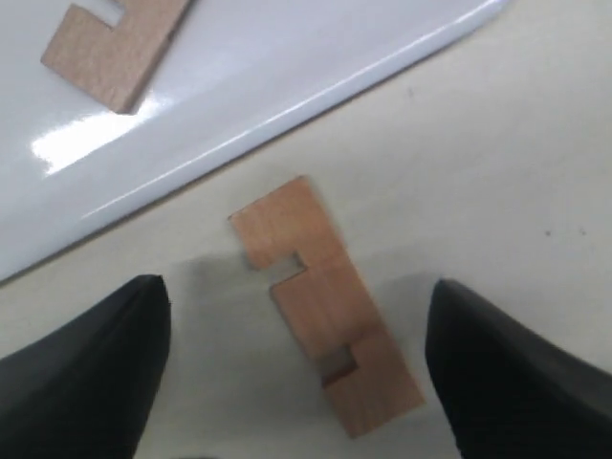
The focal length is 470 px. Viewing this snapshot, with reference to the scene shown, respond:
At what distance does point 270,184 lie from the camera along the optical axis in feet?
0.450

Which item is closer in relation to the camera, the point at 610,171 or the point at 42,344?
the point at 42,344

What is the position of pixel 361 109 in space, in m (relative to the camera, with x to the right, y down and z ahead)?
(0.016, -0.028, 0.133)

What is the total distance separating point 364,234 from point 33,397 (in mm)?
93

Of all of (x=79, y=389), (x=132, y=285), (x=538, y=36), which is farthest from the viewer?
(x=538, y=36)

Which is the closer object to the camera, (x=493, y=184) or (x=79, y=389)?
(x=79, y=389)

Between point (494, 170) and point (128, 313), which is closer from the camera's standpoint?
point (128, 313)

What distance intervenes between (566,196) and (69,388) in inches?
5.07

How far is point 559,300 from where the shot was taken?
0.137m

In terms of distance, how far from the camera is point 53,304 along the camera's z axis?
5.67 inches

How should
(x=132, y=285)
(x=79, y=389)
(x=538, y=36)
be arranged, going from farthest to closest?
(x=538, y=36) → (x=132, y=285) → (x=79, y=389)

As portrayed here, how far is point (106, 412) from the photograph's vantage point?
0.086m

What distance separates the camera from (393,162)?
0.135 metres

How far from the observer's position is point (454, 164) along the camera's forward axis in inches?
5.28

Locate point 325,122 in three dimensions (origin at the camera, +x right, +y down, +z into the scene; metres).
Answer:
(0.006, -0.024, 0.134)

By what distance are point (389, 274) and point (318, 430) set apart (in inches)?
2.07

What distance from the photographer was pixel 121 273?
0.142 m

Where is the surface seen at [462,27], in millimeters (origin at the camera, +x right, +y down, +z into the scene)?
(42, -48, 126)

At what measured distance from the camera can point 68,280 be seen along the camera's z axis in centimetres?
14.3

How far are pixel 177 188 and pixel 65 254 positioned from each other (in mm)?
40

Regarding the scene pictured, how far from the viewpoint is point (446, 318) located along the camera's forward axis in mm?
107

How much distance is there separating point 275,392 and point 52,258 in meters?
0.078

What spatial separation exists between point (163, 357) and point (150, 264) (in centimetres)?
3.4
